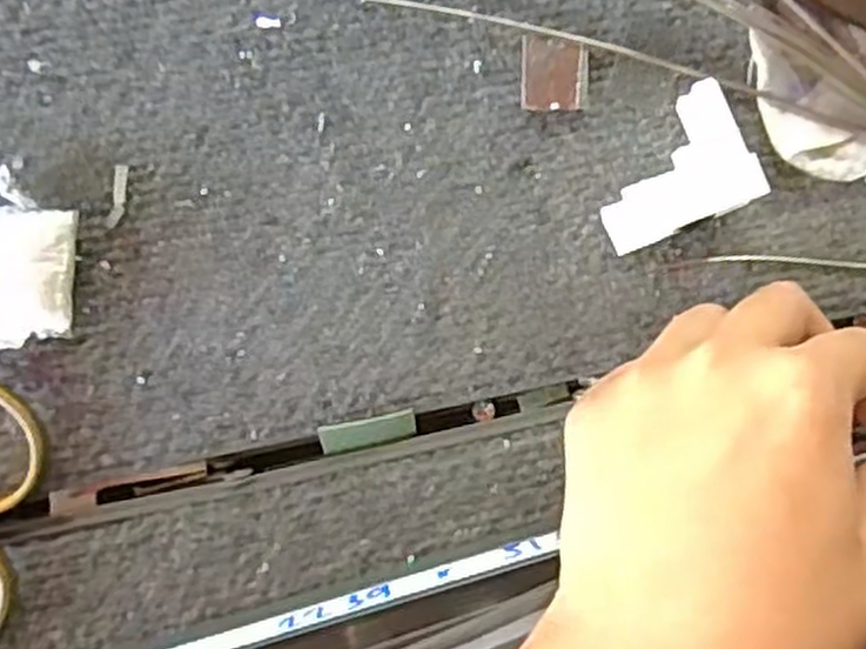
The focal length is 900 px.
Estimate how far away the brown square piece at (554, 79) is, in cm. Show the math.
Edge pixels: (553, 38), (553, 112)
Real size ≈ 2.2 cm
Apparent size = 112 - 38 = 74 px
Depth = focal length * real size / apparent size = 900 * 2.2 / 74 = 26.8 cm
